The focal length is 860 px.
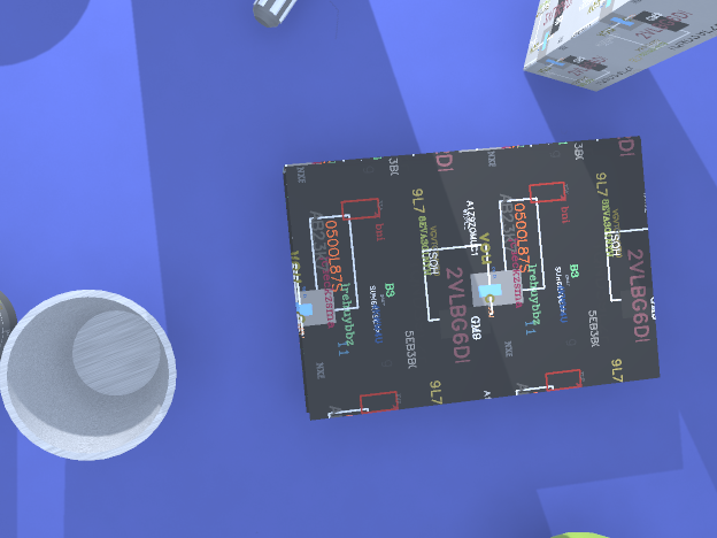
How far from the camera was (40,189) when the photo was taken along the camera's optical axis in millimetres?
428

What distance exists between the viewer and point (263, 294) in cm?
44.5

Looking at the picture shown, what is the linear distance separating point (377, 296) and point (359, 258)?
0.021 m

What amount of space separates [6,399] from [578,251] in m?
0.282

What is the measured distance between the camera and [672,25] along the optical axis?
1.157 ft

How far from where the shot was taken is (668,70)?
18.70 inches

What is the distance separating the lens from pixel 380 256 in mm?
430

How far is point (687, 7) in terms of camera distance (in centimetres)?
33.1

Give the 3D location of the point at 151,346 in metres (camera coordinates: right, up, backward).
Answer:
(-0.105, -0.039, -0.433)

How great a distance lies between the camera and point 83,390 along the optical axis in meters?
0.420

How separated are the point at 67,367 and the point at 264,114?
6.33 inches

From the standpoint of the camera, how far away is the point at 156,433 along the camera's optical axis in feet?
1.436

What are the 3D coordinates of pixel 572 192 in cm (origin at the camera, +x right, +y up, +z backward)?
(11.1, 3.9, -44.4)

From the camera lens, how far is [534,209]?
1.449 ft

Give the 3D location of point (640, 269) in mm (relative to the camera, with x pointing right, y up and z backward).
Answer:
(148, 0, -450)
